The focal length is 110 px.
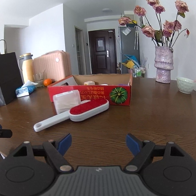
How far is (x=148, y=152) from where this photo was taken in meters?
0.068

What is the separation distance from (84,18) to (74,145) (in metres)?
5.092

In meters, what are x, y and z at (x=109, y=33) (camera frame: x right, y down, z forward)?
(0.483, -2.789, 4.277)

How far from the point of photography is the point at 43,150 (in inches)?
2.96

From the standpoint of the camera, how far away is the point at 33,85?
0.675 m

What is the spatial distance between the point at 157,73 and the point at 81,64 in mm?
3780

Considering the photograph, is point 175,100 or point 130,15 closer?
point 175,100

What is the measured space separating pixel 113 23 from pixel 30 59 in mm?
4459

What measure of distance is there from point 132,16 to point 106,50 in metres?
1.960

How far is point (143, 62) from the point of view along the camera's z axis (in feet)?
7.599

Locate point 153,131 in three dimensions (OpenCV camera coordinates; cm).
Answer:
(12.7, 7.4, 22.7)

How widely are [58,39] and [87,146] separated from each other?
315.8 centimetres

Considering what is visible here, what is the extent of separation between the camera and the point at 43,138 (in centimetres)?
23.2

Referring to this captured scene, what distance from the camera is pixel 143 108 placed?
333 millimetres

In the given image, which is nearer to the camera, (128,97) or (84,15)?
(128,97)

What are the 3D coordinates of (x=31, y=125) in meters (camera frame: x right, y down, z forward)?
(-0.200, 0.079, 0.286)

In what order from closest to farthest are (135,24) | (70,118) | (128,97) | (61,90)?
1. (70,118)
2. (128,97)
3. (61,90)
4. (135,24)

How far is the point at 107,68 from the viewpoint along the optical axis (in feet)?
16.038

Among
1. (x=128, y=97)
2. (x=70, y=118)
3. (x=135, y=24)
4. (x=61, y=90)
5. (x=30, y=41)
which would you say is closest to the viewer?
(x=70, y=118)

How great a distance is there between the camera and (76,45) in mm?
3556

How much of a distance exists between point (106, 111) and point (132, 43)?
9.995 feet

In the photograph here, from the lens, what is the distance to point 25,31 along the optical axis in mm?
2658

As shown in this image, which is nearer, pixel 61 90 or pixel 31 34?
pixel 61 90
